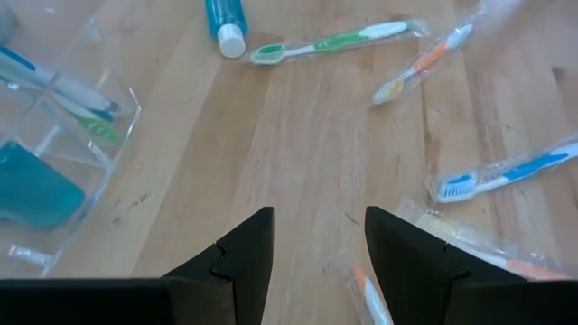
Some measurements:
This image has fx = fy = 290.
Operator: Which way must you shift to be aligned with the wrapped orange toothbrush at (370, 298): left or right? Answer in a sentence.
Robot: Relative to the gripper, the wrapped orange toothbrush at (370, 298) is on the right.
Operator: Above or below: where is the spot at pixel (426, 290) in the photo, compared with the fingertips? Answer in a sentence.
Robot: In the photo, the spot at pixel (426, 290) is below the fingertips.
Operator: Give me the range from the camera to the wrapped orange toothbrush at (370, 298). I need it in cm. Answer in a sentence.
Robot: The distance between the lens and the wrapped orange toothbrush at (370, 298) is 17.3 cm.
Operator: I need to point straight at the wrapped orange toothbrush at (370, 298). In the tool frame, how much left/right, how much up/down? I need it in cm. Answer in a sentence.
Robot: The alignment correction needed for the wrapped orange toothbrush at (370, 298) in the end effector's frame is 3.7 cm right and 7.8 cm down.
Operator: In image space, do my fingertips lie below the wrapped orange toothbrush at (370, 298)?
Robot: No.
